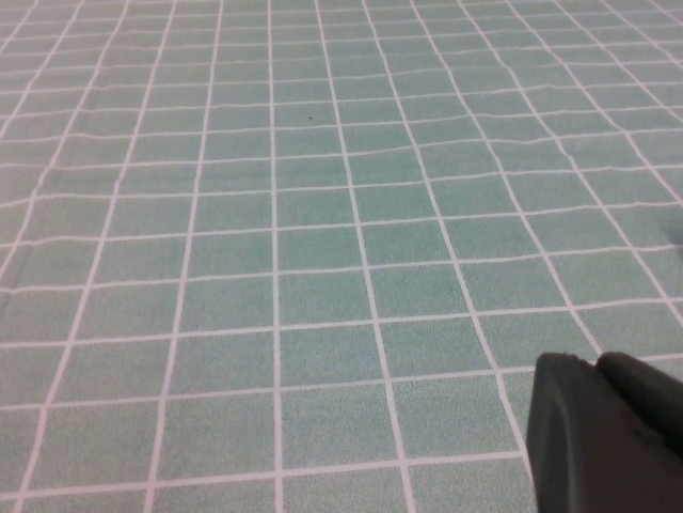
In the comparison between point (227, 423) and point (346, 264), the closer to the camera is point (227, 423).
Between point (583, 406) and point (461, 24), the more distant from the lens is point (461, 24).
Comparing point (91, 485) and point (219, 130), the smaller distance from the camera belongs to point (91, 485).
